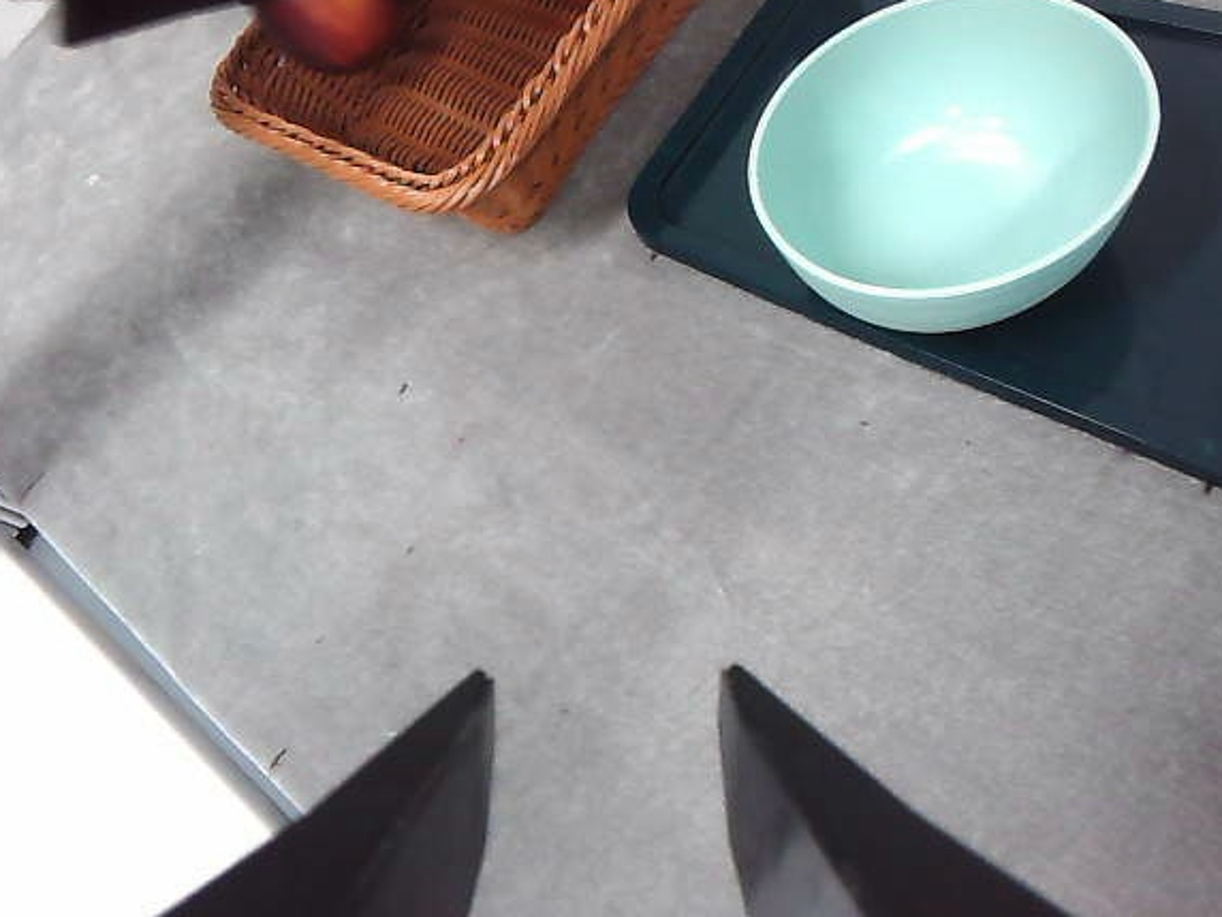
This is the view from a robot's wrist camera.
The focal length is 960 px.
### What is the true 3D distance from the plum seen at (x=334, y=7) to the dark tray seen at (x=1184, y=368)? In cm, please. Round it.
35

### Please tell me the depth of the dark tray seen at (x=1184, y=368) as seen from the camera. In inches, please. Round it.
12

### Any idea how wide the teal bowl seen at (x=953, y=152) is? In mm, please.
116

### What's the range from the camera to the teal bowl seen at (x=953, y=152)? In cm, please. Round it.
35

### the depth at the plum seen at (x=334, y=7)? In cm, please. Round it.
40

